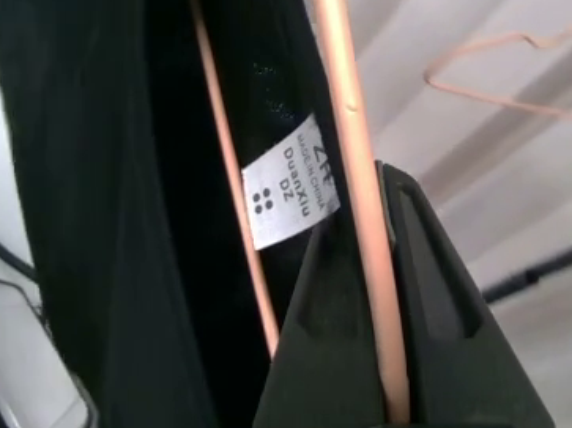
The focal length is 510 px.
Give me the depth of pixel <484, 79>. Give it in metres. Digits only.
0.993
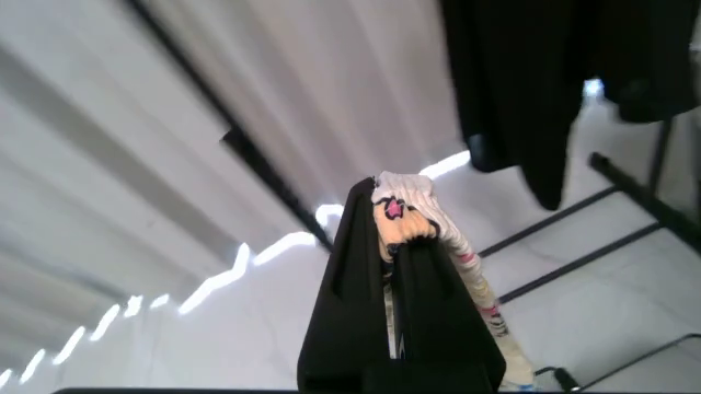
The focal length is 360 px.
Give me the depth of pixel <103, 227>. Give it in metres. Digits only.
1.022
